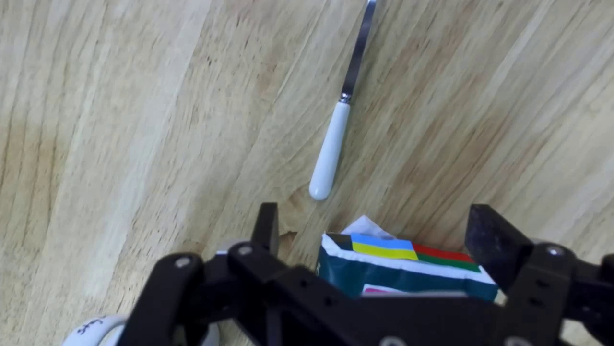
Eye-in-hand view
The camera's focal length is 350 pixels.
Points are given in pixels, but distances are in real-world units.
straight-line distance point column 408, row 243 to point column 195, row 37:
7 inches
point column 44, row 308 range from camera:
11 inches
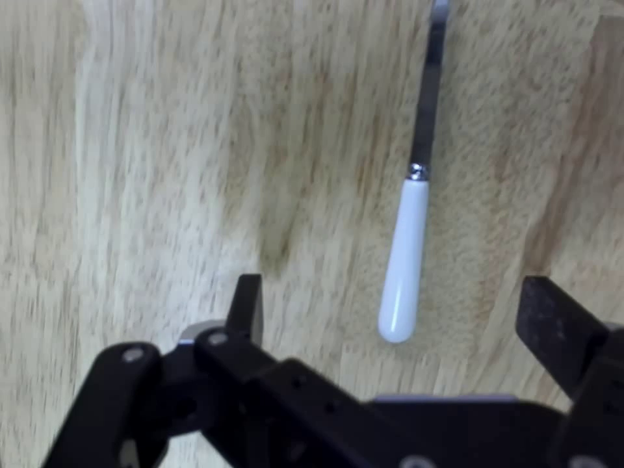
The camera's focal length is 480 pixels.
straight-line distance point column 456, row 150 to point column 316, row 79:
2 inches
point column 402, row 119 range from camera:
6 inches
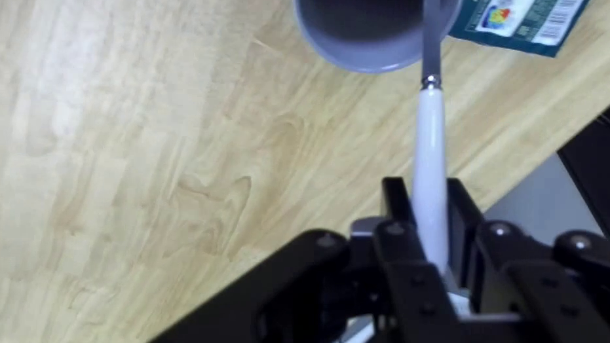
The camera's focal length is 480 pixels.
straight-line distance point column 588, row 218 to point column 159, row 297:
35 inches
point column 61, row 241 range from camera:
23 inches
